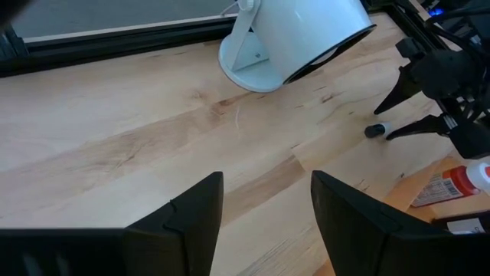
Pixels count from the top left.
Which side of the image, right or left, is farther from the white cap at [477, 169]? Left
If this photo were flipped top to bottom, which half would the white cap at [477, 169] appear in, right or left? Right
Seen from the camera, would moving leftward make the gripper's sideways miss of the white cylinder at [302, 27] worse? Yes
